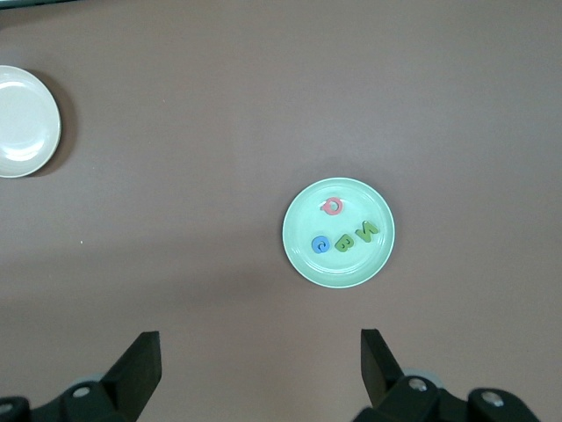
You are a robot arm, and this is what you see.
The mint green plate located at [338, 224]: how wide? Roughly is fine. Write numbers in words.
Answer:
Twenty centimetres.
